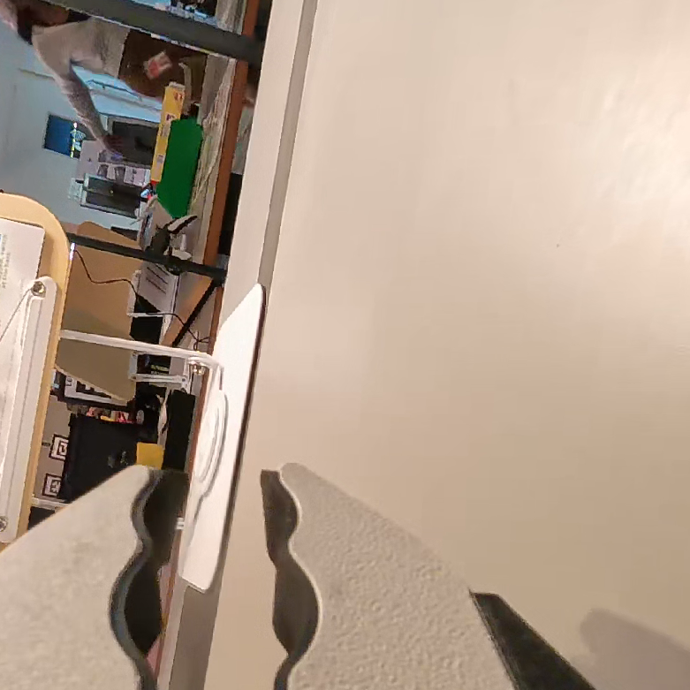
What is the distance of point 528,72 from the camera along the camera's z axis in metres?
0.26

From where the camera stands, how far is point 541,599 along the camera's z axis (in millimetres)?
170

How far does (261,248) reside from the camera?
57.8 cm

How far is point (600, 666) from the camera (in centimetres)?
14.7

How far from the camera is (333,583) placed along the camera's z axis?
0.09 m

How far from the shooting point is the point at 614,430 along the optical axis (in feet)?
0.55

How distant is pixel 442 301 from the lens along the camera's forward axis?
26.4 centimetres
